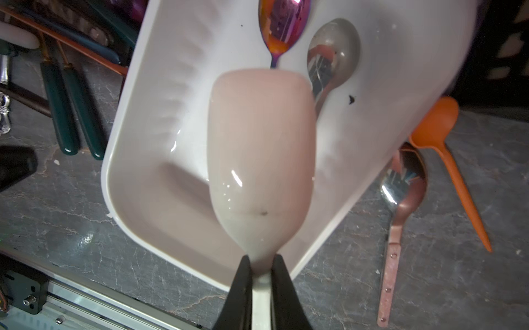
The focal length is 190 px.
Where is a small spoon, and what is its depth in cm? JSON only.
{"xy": [333, 56], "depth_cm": 15.1}
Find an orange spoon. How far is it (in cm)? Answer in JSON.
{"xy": [428, 135], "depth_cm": 16.6}
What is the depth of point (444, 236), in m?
0.20
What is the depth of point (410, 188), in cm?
17.8
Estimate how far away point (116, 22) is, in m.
0.15
